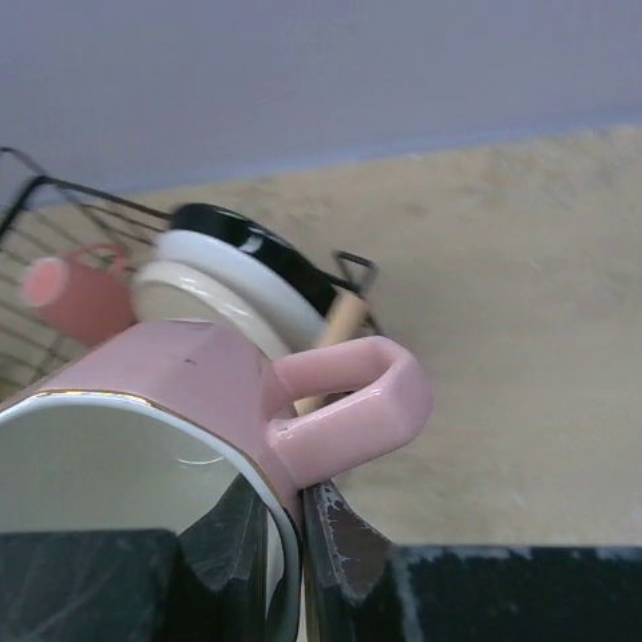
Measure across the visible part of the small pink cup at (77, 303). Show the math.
True span ≈ 10.1 cm
Endpoints: (69, 251), (83, 343)
Span in pixels = √((83 - 69)² + (343 - 251)²) = 93 px
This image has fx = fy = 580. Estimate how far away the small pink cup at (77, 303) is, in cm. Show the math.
Distance = focal length × true span / span in pixels = 580 × 10.1 / 93 = 63.0 cm
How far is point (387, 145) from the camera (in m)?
0.638
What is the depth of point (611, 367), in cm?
47.5
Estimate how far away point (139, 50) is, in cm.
57.5
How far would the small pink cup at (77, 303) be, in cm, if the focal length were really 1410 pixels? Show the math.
Distance = focal length × true span / span in pixels = 1410 × 10.1 / 93 = 153.1 cm
